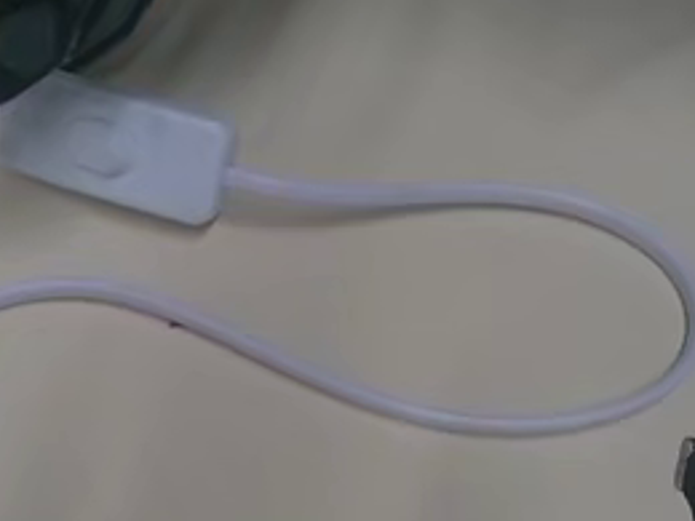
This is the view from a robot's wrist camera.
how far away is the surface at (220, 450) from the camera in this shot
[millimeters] 203 mm
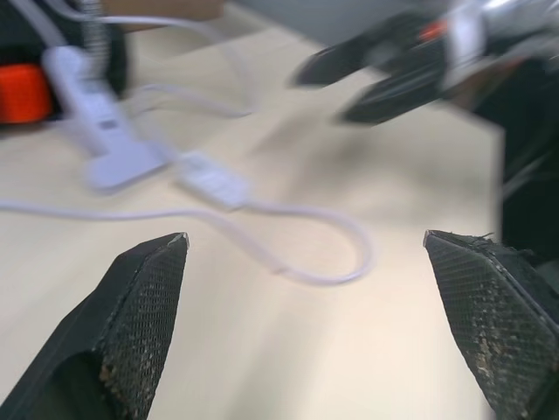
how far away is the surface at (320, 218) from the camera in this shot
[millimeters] 300 mm
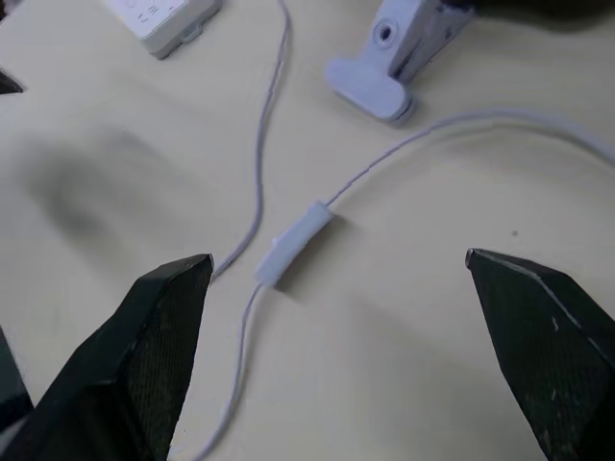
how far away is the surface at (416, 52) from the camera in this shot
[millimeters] 239 mm
